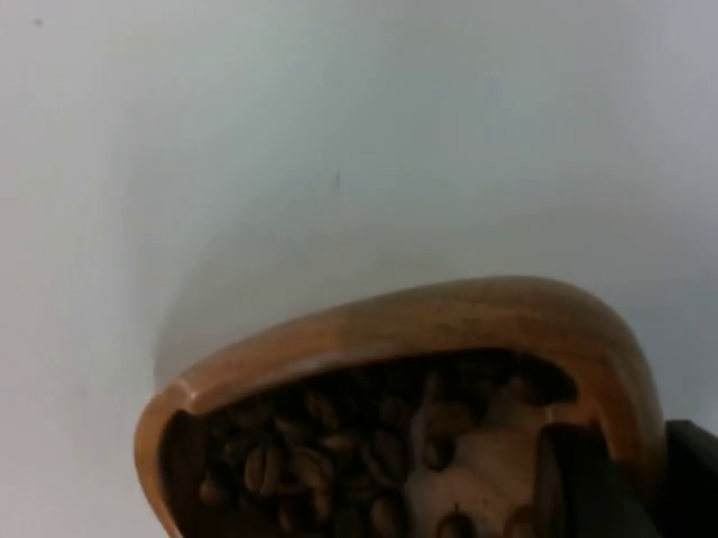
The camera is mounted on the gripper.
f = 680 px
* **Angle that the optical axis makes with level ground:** 81°
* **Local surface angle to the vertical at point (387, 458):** 85°
